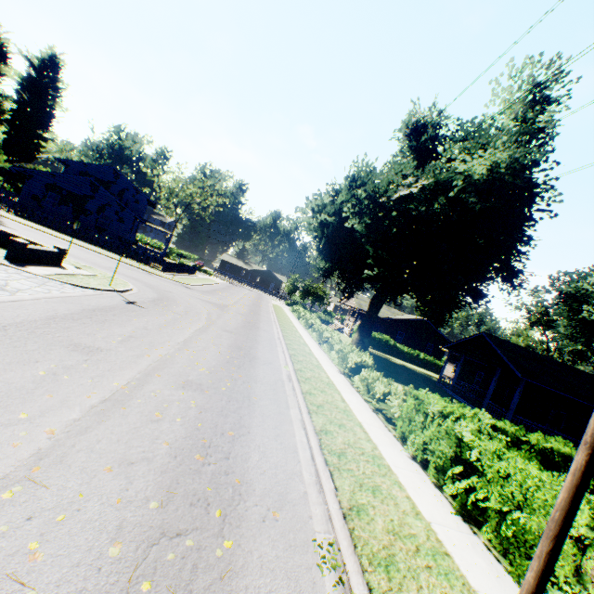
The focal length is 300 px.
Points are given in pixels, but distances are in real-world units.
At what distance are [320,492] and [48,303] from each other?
31.8 feet

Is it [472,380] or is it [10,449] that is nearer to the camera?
[10,449]

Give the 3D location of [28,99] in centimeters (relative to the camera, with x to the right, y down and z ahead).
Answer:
(-4376, -3212, 4838)

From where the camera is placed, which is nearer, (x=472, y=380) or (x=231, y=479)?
(x=231, y=479)

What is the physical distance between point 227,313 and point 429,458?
1646cm

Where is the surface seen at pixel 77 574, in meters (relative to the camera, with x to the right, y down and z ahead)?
(-2.05, 2.59, 2.77)

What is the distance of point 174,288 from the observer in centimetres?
2328

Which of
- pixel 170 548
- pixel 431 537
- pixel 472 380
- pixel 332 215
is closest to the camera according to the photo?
pixel 170 548

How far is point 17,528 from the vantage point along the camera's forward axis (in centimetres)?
295

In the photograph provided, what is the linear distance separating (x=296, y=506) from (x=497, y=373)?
853 inches

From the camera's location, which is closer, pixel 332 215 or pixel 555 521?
pixel 555 521

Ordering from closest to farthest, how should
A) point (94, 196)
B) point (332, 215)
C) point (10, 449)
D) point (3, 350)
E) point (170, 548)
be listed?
point (170, 548) → point (10, 449) → point (3, 350) → point (332, 215) → point (94, 196)

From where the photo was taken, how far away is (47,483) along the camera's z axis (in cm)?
353

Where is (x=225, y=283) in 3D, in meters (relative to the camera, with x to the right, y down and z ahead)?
(-12.97, -2.46, 54.25)

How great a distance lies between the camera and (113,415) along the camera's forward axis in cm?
524

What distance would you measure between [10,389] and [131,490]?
113 inches

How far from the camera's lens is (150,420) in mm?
5500

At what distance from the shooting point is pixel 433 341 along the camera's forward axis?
147 feet

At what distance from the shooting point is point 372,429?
939 cm

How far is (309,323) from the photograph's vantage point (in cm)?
3012

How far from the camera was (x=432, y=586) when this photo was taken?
4152 millimetres

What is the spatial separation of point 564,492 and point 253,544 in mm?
4204

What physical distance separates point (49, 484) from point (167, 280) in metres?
24.2
